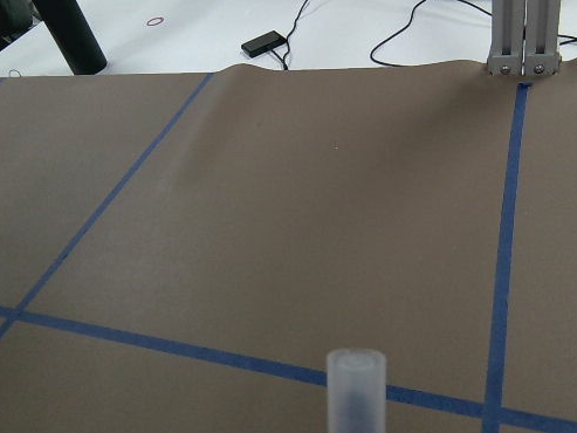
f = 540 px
From the camera's viewpoint, is point column 376, row 393 closer in than point column 141, row 146? Write 1 for yes and 0 for no.
Answer:
1
I'd like the distance from the camera to point column 38, row 382. [millimeters]
Answer:
434 mm
Which is closer: point column 152, row 12, point column 22, row 137?
Answer:
Point column 22, row 137
